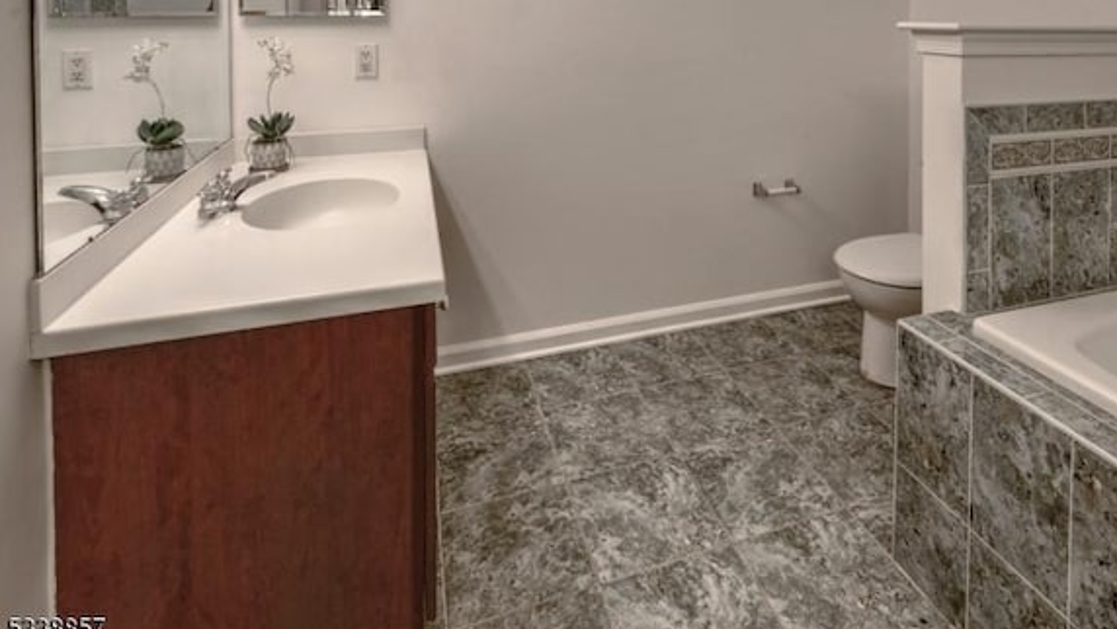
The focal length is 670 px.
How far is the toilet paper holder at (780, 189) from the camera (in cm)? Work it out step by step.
Opposite edges: (751, 191), (801, 188)
Real span ~ 20.8 cm
Apparent span = sqrt((801 - 751)**2 + (191 - 188)**2) = 50 px
Depth = focal length * real span / apparent span = 670 * 20.8 / 50 = 278.7 cm
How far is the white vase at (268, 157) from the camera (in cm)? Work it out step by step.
Opposite edges: (248, 154), (294, 154)
Real span ~ 13.2 cm
Apparent span = 294 - 248 = 46 px
Depth = focal length * real span / apparent span = 670 * 13.2 / 46 = 192.3 cm
